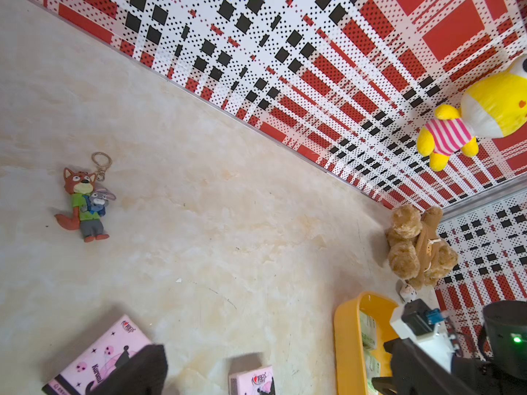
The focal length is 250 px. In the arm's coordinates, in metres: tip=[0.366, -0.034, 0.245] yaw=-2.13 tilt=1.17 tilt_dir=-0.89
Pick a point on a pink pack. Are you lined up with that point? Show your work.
Pink pack: pixel (90, 364)
Spot straight below the gripper: (137, 377)
Gap right in the picture: about -0.046 m
Gap up in the picture: about 0.008 m
Picture right, in the arm's axes = (cos(yaw), sin(yaw)) = (cos(-2.13), sin(-2.13)) = (-0.531, -0.848)
Picture up, in the arm's axes = (-sin(yaw), cos(yaw)) = (0.848, -0.531)
Move = gap right * picture right + gap up * picture up = -0.046 * (-0.531, -0.848) + 0.008 * (0.848, -0.531) = (0.031, 0.035) m
Goal = tip + move = (0.366, -0.034) + (0.031, 0.035) = (0.397, 0.001) m
Length of the move = sqrt(0.031^2 + 0.035^2) = 0.047 m
Lined up (within 0.02 m)? 0.047 >= 0.02, so no
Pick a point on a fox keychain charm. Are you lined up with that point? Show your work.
Fox keychain charm: pixel (86, 204)
Spot straight below the gripper: (137, 377)
Gap right in the picture: about -0.098 m
Gap up in the picture: about 0.146 m
Picture right, in the arm's axes = (cos(yaw), sin(yaw)) = (cos(-2.13), sin(-2.13)) = (-0.531, -0.848)
Picture up, in the arm's axes = (-sin(yaw), cos(yaw)) = (0.848, -0.531)
Move = gap right * picture right + gap up * picture up = -0.098 * (-0.531, -0.848) + 0.146 * (0.848, -0.531) = (0.176, 0.006) m
Goal = tip + move = (0.366, -0.034) + (0.176, 0.006) = (0.542, -0.028) m
Length of the move = sqrt(0.176^2 + 0.006^2) = 0.176 m
Lined up (within 0.02 m)? 0.176 >= 0.02, so no
